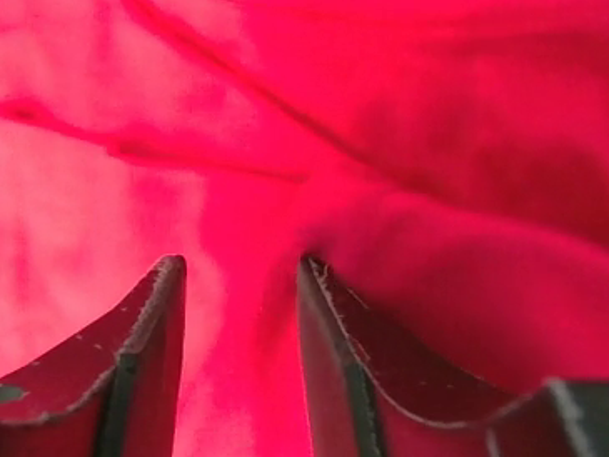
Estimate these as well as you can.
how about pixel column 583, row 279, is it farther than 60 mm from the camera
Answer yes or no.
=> yes
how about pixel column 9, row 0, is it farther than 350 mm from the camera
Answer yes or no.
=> no
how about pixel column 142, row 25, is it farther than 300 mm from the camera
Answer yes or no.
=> no
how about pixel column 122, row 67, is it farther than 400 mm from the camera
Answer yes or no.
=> no
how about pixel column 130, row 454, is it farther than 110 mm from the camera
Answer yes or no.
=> no
